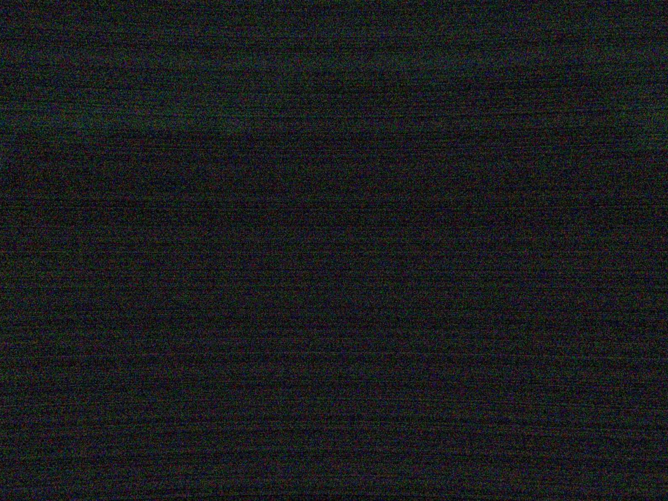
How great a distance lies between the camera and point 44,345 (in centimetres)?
712

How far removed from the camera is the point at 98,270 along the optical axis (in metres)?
23.5

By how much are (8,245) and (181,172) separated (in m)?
23.5

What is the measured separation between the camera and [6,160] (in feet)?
162

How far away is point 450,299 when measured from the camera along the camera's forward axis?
12700 mm

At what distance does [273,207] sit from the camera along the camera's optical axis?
2348cm

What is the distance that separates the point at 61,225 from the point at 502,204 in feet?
121

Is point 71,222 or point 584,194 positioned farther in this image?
point 71,222

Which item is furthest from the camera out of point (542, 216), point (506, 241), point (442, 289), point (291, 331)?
point (542, 216)

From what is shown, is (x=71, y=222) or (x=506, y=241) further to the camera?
(x=71, y=222)

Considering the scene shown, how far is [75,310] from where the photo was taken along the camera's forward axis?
1233 centimetres

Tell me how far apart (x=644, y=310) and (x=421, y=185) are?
477 inches

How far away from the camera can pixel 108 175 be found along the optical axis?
34.3 meters

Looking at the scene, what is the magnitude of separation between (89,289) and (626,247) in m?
24.0

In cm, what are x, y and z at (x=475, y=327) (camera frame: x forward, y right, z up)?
(962, 323, -170)

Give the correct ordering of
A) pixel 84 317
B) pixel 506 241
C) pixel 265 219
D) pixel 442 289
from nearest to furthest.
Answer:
pixel 84 317 → pixel 442 289 → pixel 506 241 → pixel 265 219

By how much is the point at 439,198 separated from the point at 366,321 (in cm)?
1014

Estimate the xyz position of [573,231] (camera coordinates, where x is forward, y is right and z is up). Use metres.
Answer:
(16.54, 9.29, 0.70)

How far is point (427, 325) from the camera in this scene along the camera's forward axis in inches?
391

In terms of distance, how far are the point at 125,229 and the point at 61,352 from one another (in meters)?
25.1

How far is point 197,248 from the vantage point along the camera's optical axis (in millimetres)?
25523

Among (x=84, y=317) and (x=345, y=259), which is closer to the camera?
(x=84, y=317)

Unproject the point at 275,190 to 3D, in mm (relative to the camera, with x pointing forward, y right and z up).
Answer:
(24185, -3478, 3411)
